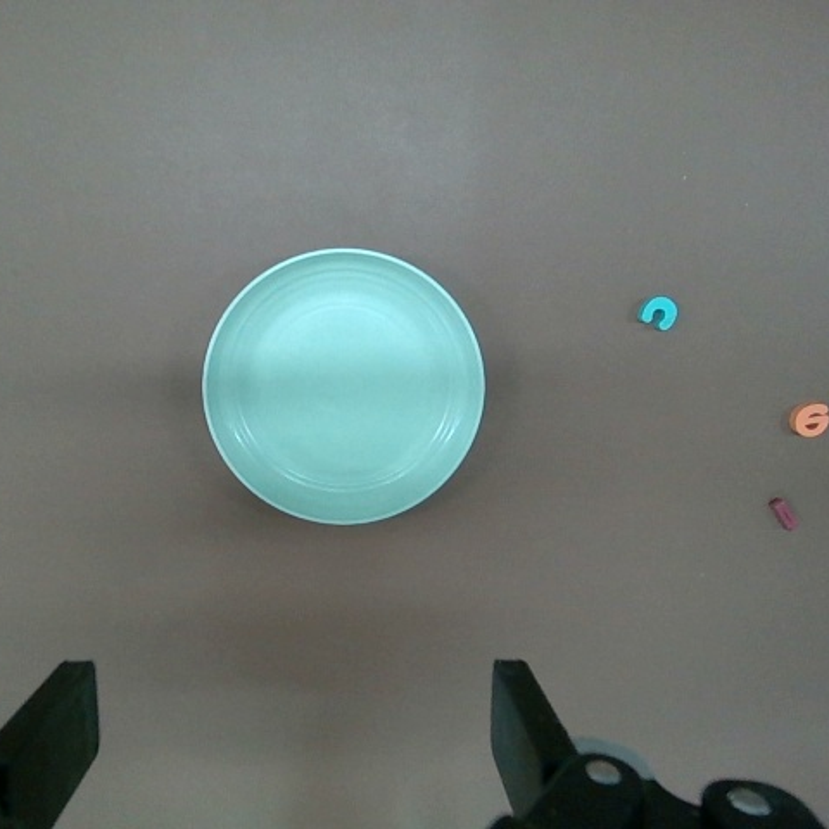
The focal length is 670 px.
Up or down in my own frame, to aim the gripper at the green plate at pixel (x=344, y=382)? up
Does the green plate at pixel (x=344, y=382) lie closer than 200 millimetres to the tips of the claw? no
